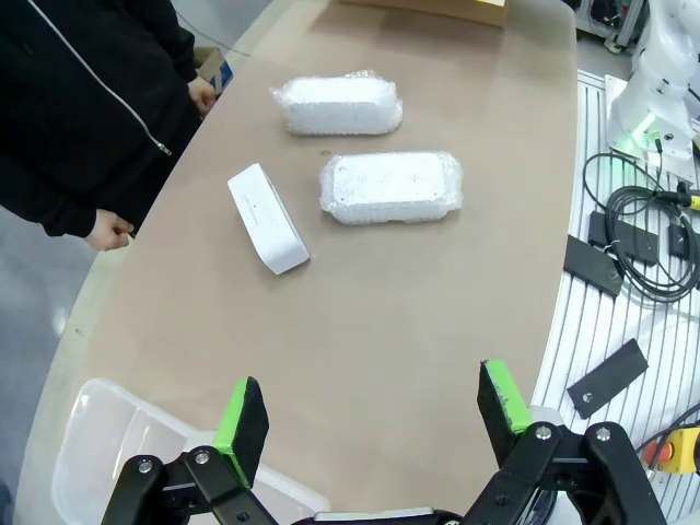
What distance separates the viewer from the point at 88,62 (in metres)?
0.469

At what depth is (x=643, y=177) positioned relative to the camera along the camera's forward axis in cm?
63.2

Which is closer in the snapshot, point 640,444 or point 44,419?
point 640,444

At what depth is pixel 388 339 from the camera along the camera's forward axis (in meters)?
0.458

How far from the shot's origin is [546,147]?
51.8 cm

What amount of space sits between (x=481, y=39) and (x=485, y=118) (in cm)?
20.1

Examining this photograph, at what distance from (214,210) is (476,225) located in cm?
36.6

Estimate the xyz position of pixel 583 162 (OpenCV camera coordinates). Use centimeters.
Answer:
(46.1, -20.8, 66.7)

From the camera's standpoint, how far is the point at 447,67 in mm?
592

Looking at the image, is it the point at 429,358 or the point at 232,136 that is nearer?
the point at 429,358

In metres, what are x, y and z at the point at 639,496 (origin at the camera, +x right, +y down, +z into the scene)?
(0.066, 0.052, 0.062)

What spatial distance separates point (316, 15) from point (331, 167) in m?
0.435

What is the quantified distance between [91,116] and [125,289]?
29.6 cm

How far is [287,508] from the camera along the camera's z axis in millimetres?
405

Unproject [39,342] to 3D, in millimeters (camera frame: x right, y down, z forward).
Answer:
(-1536, 371, 1516)

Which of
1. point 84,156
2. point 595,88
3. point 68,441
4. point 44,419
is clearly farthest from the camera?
point 44,419

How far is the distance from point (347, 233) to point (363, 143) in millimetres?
145

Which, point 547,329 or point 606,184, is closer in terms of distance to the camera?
point 547,329

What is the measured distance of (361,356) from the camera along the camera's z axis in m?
0.455

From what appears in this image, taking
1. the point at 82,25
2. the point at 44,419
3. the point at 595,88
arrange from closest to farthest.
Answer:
1. the point at 82,25
2. the point at 595,88
3. the point at 44,419

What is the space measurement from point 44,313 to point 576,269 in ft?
7.080

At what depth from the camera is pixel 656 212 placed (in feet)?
1.969

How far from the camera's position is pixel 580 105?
2.361 feet
